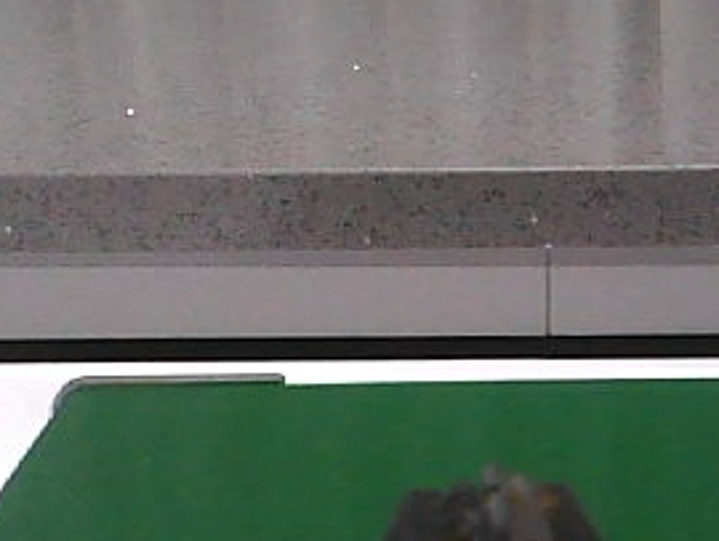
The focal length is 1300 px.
Work out how far point x=440, y=409 is from the camera's viewpoint. Give it in mm.
Answer:
around 435 mm
How far into the scene is point x=592, y=307, counting from the camera? Give it in mm.
Answer:
around 622 mm
How far apart are point x=408, y=251 and point x=440, y=409 in real space, point to point? Give it in mm.
Answer:
around 186 mm
i need the depth for point x=408, y=251
Give it in mm.
Answer:
around 612 mm
Tell me the distance from the camera to point x=30, y=329. Give it in mm.
Answer:
around 659 mm
How far off is point x=41, y=169 from whoever took this picture? Give it in mm.
Answer:
around 622 mm
What is the distance between the camera and point x=539, y=166? Give it in mm.
Answer:
around 593 mm
